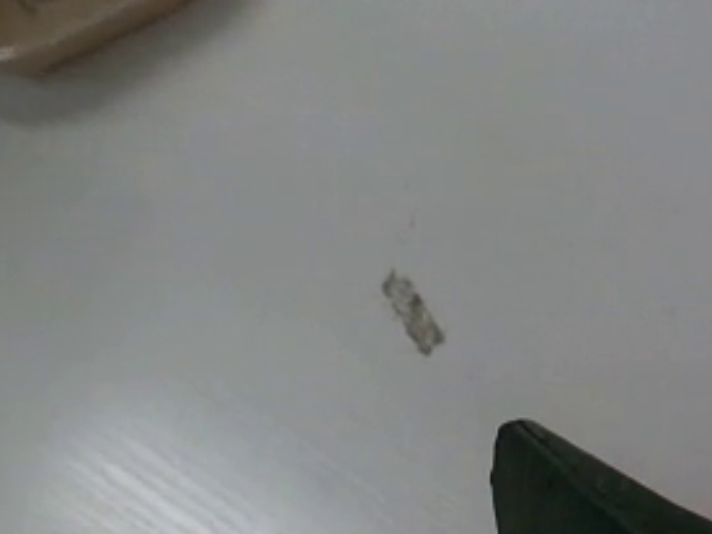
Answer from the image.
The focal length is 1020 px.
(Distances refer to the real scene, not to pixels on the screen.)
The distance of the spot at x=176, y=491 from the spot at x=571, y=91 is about 192 mm.
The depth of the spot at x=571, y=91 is 365 mm.
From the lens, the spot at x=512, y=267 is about 338 mm away.
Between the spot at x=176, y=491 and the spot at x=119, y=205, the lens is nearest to the spot at x=176, y=491.
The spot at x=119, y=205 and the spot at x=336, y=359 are 105 mm apart.
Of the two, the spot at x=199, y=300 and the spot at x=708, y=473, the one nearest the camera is the spot at x=708, y=473.
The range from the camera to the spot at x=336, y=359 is 331 mm.
